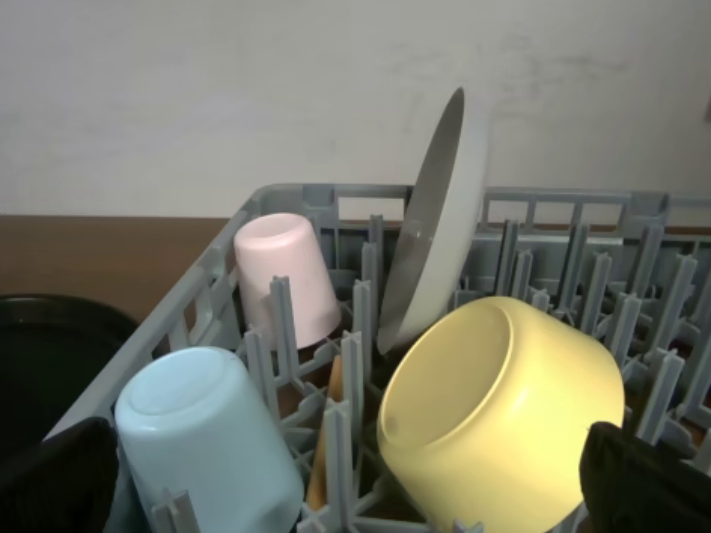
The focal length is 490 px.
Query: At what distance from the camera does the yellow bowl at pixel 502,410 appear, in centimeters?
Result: 18.4 centimeters.
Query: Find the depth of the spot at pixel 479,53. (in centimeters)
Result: 53.5 centimeters.
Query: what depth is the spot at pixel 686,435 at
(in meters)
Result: 0.288 meters.
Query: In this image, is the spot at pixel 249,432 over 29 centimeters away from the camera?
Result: No.
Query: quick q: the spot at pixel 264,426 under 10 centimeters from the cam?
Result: No.
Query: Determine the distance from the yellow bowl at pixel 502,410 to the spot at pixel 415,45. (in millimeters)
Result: 462 millimeters.
